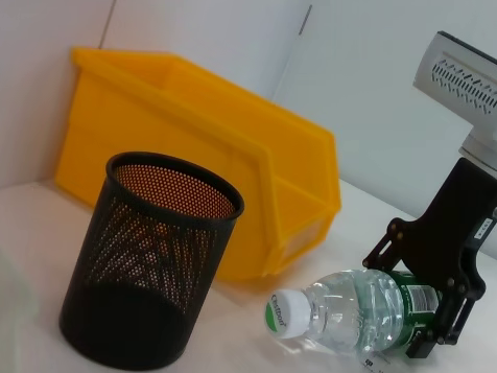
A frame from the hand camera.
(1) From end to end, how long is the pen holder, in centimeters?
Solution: 12.8
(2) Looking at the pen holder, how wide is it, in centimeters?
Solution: 7.6
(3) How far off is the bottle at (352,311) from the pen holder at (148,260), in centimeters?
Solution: 15.8
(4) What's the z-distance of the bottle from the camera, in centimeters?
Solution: 44.3
